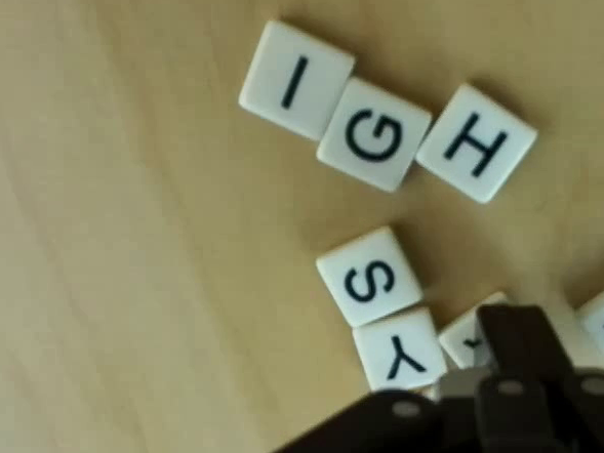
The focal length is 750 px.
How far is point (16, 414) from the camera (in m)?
0.19
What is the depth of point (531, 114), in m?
0.16
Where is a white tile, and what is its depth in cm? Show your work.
Location: (299, 70)
Opposite edges: (252, 60), (338, 100)
Size in the image = √((338 - 252)² + (100 - 60)²) = 95 px
Real size ≈ 1.9 cm
Distance = focal length × real size / size in the image = 750 × 1.9 / 95 = 15.0 cm
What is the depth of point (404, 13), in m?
0.15
